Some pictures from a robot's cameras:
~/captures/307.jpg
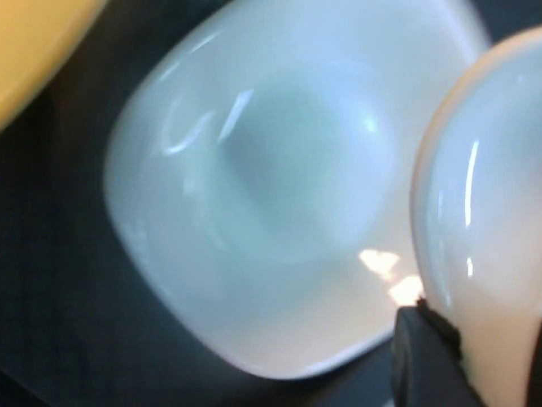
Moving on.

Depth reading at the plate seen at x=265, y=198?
It's roughly 7.4 inches from the lens.
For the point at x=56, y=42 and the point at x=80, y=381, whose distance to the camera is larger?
The point at x=80, y=381 sits farther back.
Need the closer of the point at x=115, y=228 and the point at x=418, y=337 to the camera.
The point at x=418, y=337 sits closer.
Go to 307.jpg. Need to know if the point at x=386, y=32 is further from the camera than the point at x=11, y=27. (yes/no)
Yes.
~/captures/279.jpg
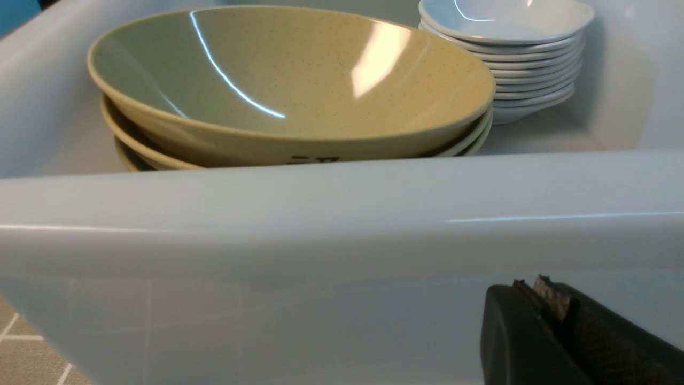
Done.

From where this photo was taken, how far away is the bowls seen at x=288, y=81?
Depth: 14.4 inches.
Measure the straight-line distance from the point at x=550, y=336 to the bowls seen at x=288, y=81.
My estimate is 12.1 inches.
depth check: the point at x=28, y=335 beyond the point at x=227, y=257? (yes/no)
Yes.
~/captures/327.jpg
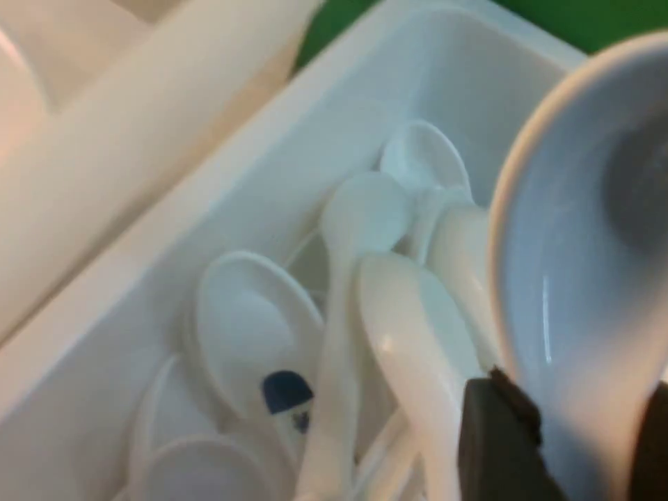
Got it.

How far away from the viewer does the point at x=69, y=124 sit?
I'd estimate 5.5 inches.
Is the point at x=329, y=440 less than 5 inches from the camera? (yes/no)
No.
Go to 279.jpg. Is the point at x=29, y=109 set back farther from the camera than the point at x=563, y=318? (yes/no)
Yes.
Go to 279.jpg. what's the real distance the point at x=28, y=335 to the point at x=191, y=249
Approximately 8.2 inches.
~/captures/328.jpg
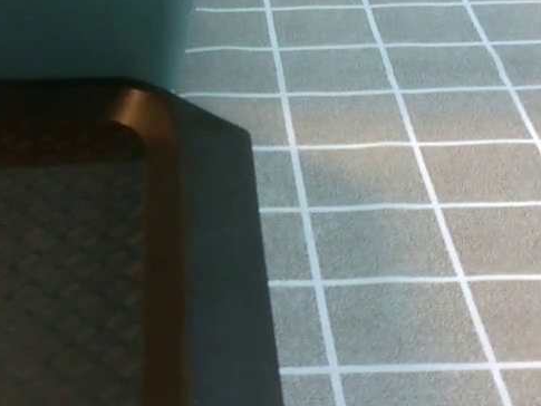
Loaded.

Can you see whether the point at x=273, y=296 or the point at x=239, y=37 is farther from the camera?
It's the point at x=239, y=37.
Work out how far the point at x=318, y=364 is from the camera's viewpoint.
Approximately 11.8 inches.
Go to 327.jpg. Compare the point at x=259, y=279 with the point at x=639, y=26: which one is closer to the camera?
It's the point at x=259, y=279.
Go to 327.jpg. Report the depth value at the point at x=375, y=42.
Maybe 9.9 inches.
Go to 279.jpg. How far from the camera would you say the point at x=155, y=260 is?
Its depth is about 5.1 inches.
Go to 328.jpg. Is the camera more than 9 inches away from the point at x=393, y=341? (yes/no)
Yes.
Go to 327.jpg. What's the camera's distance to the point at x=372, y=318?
The point at x=372, y=318 sits about 7.4 inches away.
